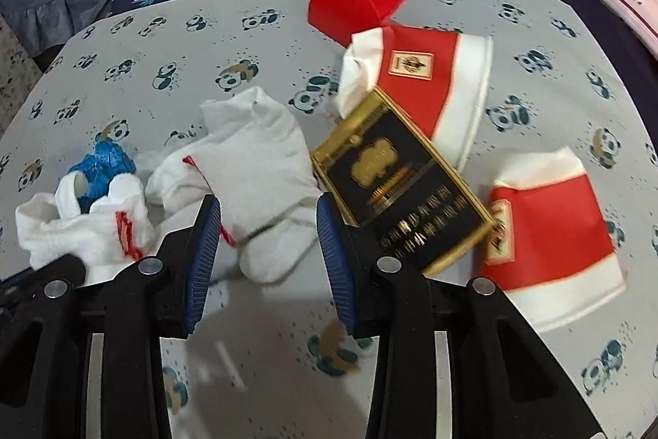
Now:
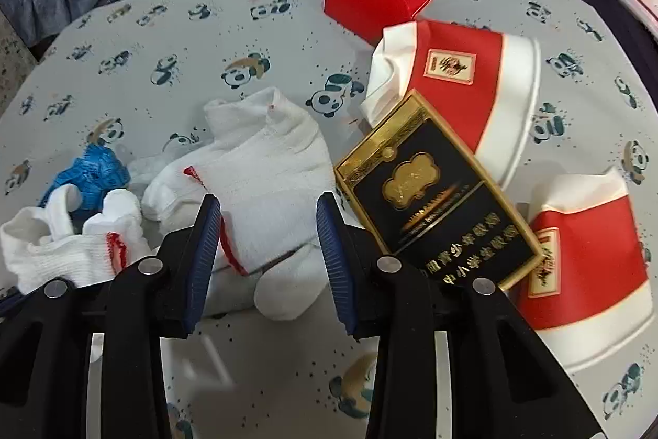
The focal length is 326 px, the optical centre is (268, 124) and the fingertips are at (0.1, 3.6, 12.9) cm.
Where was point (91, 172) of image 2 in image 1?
[101, 164]
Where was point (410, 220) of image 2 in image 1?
[373, 196]
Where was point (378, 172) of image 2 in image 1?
[347, 156]
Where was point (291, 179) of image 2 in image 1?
[273, 164]
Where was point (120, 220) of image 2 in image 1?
[127, 201]
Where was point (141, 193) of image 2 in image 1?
[145, 180]
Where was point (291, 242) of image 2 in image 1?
[273, 215]
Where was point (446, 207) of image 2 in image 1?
[403, 182]
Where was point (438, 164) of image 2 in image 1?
[396, 147]
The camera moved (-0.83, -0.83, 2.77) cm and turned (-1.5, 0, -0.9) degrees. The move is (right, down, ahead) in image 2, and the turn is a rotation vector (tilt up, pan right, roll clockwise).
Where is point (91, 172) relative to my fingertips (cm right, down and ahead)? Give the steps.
In image 1: (101, 164)
Lens distortion: too large to triangulate
Depth ~ 16.6 cm
Right of the camera ~ -10.2 cm
Down from the camera ~ 2.8 cm
Offset = (right, down, depth) - fingertips = (-10.2, 2.8, 16.6) - (0.1, 3.6, 12.9) = (-10.3, -0.8, 3.7) cm
Between the fingers? no
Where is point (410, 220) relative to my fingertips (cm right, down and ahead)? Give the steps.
In image 1: (373, 196)
Lens distortion: too large to triangulate
Depth ~ 11.9 cm
Right of the camera ~ 5.8 cm
Down from the camera ~ 3.9 cm
Offset = (right, down, depth) - fingertips = (5.8, 3.9, 11.9) - (0.1, 3.6, 12.9) = (5.7, 0.3, -1.0) cm
Between the fingers? no
